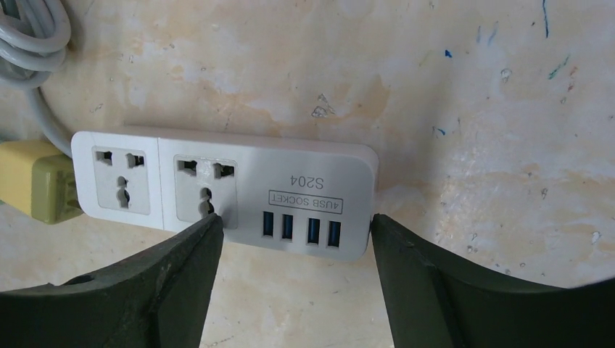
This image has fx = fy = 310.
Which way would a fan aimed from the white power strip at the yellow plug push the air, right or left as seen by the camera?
left
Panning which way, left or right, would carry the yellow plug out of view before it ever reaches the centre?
right
